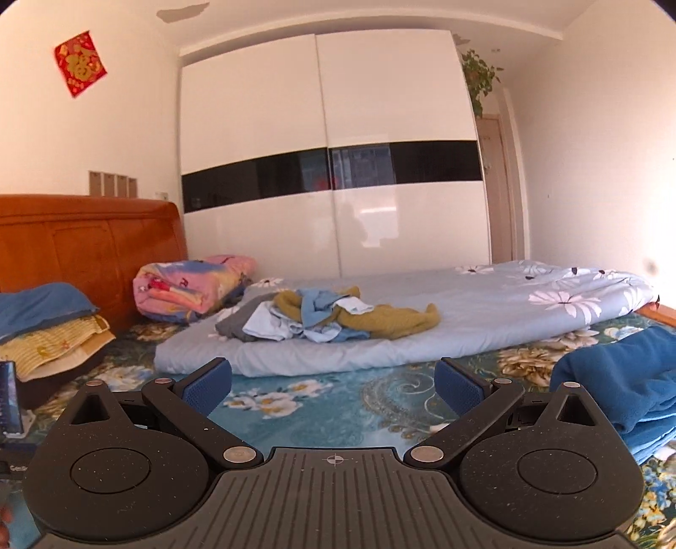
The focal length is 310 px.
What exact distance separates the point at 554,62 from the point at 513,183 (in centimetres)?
163.5

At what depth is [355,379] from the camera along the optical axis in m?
0.644

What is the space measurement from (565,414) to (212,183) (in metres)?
2.282

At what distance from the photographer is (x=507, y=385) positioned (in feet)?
0.270

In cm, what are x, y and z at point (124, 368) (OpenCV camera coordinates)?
(-63.5, 23.9, 78.2)

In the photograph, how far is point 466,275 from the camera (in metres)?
1.402

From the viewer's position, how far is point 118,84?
1.233m

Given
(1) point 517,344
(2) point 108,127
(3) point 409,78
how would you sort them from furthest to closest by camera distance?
(3) point 409,78 → (2) point 108,127 → (1) point 517,344

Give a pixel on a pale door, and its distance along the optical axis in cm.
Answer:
(498, 189), 328.4 cm

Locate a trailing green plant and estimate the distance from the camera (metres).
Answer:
(480, 74), 1.755 metres

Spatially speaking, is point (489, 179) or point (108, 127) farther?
point (489, 179)

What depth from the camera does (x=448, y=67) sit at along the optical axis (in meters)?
1.730

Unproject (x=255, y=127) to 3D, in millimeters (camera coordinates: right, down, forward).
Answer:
(-538, -1105, 1914)

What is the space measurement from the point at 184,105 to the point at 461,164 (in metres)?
2.059

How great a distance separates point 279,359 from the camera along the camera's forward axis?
691 millimetres

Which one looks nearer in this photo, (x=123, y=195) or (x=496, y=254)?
(x=123, y=195)

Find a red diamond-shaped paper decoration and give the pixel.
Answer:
(79, 63)

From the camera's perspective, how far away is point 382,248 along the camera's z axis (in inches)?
79.56

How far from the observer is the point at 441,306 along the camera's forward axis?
2.847ft

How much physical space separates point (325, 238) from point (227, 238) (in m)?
0.670
